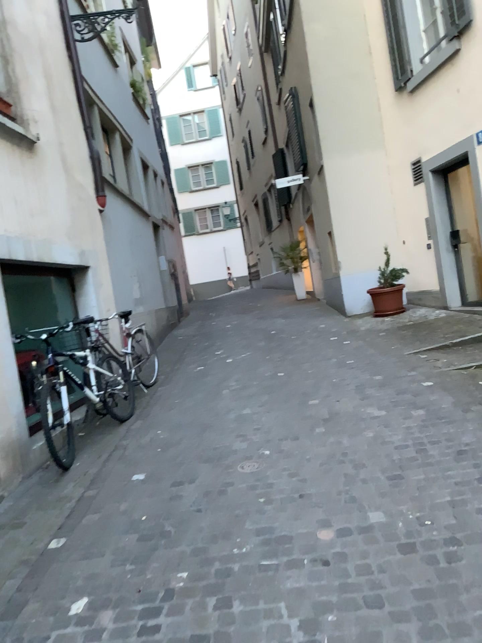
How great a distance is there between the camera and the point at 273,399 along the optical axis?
4941mm

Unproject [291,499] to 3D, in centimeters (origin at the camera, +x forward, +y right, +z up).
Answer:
(296, 28, -102)

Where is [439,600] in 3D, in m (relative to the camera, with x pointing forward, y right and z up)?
(2.02, 0.75, -1.08)

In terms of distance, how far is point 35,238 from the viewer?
450 centimetres

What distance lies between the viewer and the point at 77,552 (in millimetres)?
2738

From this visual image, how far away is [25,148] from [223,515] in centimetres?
340

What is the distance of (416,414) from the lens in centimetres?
398

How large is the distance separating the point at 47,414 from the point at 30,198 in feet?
6.07

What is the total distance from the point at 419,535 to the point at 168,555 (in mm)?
1184

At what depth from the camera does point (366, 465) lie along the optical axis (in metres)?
3.26

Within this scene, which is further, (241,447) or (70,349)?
(70,349)

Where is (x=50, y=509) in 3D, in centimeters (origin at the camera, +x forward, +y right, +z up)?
(328, -116, -119)

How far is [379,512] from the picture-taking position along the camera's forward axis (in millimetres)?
2699

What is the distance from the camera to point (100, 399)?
4801 millimetres

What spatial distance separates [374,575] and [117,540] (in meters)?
1.33

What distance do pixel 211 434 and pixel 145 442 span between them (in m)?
0.53

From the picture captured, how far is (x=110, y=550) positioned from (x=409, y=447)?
191 cm

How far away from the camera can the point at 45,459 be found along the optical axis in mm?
4000

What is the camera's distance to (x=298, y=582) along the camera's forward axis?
2242mm
